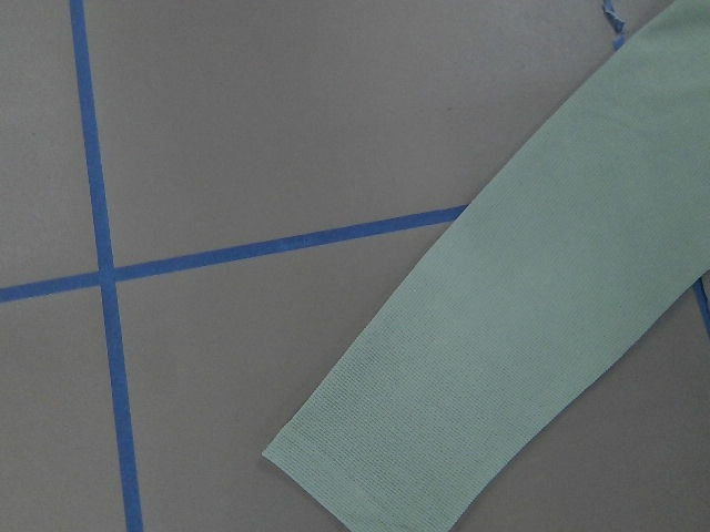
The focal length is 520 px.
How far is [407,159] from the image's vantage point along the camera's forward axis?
0.367 meters

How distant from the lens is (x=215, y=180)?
359 mm

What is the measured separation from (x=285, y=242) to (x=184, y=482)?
0.544 feet

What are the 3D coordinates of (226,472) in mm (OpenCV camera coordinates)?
(-81, 128, 324)

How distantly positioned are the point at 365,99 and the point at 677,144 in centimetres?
22.7

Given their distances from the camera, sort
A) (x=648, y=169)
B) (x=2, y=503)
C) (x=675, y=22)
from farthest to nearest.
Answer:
(x=675, y=22) > (x=648, y=169) > (x=2, y=503)

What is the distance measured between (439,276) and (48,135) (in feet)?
0.952

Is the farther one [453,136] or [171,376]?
[453,136]

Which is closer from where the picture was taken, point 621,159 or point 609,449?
point 609,449

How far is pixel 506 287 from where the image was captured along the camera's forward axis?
350 millimetres

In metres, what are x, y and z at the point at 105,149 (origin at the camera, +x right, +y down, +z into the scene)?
(-0.174, -0.084, 0.360)

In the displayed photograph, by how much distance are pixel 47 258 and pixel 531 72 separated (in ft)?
1.203

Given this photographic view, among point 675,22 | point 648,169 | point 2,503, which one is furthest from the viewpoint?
point 675,22

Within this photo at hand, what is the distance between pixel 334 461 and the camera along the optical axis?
32.5 cm

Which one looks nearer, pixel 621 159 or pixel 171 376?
pixel 171 376

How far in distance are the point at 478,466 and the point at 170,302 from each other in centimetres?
22.7

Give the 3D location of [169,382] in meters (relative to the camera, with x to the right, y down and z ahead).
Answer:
(-0.120, 0.074, 0.333)

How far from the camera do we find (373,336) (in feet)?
1.120

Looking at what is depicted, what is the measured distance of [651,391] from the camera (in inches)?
13.45

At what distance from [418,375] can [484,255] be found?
3.66 inches

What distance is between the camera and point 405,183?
0.363m

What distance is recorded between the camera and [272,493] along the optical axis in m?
0.323

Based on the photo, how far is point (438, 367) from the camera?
13.35 inches
